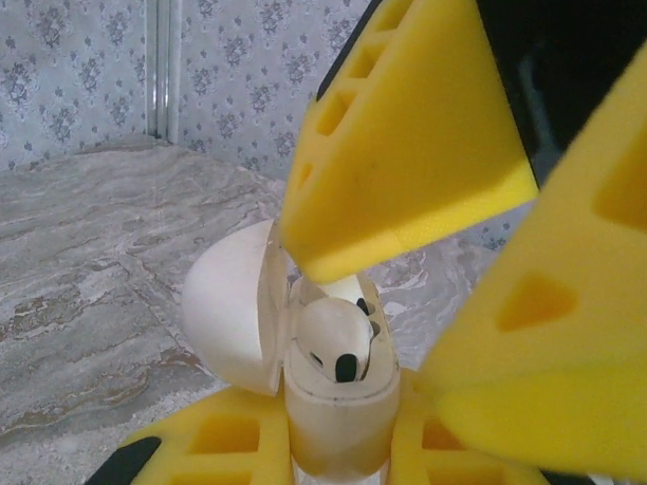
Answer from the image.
Q1. Depth to pixel (271,414), please.
Options: 0.036 m | 0.068 m | 0.020 m
A1. 0.068 m

Q2. For this image, determine the depth of the charging case at (338,414).
Options: 0.401 m | 0.215 m | 0.115 m | 0.062 m
A2. 0.062 m

Q3. Give the depth of pixel (218,313) relative to the camera.
Options: 0.014 m | 0.065 m | 0.031 m
A3. 0.065 m

Q4. Roughly how far is the wireless bluetooth earbuds at (333,340) from the charging case at (338,414) in the actual scene?
A4. 0.012 m

Q5. How far is the wireless bluetooth earbuds at (333,340) from me, looking through this camera?
Options: 0.068 m | 0.130 m | 0.248 m
A5. 0.068 m

Q6. distance from camera to pixel (180,154)?
Options: 0.374 m | 0.678 m
A6. 0.678 m

Q7. How far does the camera sit from pixel (147,360)?
Options: 0.328 m | 0.492 m | 0.219 m
A7. 0.328 m

